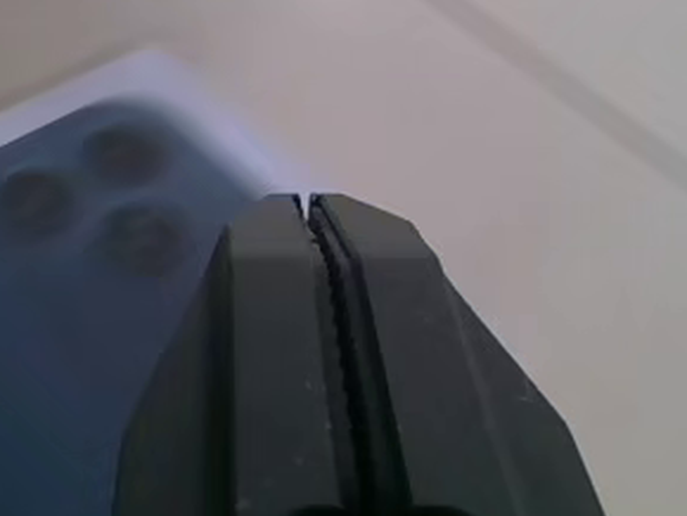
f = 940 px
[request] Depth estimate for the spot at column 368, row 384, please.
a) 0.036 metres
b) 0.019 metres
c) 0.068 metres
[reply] c
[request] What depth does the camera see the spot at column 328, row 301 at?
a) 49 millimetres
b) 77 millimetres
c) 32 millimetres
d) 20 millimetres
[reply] b
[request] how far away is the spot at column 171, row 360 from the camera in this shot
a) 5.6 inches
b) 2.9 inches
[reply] b
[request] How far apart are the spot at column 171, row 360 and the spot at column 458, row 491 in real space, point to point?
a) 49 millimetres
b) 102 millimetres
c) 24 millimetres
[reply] c
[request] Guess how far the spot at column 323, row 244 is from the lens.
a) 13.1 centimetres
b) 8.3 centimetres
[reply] b
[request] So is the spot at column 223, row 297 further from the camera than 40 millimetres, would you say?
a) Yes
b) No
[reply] a
